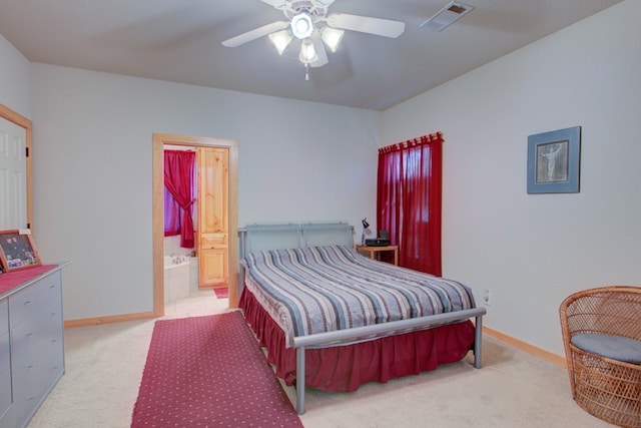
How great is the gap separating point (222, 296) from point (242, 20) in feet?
11.6

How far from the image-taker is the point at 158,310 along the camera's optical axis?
378 cm

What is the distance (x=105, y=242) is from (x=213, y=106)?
1.96 m

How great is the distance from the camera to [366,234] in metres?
4.89

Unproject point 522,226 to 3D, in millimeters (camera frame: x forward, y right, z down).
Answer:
(2980, 1818, 108)

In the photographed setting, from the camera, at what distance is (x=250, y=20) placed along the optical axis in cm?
253

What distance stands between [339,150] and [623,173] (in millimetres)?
3094

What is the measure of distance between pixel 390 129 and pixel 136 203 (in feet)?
11.3

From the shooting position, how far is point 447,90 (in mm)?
3797

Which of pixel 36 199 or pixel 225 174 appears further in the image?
pixel 225 174

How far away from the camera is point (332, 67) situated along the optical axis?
11.0 feet

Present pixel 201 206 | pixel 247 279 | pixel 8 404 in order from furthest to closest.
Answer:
pixel 201 206 > pixel 247 279 > pixel 8 404

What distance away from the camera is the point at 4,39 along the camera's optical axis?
109 inches

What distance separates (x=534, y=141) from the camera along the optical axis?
113 inches

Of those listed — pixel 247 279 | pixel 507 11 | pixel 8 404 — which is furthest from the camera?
pixel 247 279

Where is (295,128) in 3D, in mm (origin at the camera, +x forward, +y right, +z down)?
(4445, -330, -1144)

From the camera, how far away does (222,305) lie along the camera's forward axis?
429cm

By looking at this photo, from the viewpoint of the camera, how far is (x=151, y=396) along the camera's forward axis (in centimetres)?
222

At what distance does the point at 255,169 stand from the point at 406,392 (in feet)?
9.85

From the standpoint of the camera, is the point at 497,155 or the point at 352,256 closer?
the point at 497,155

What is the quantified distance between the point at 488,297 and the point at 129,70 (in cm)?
438

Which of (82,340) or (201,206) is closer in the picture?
(82,340)

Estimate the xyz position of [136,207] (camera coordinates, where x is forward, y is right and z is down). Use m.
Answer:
(3.71, -2.06, -0.07)
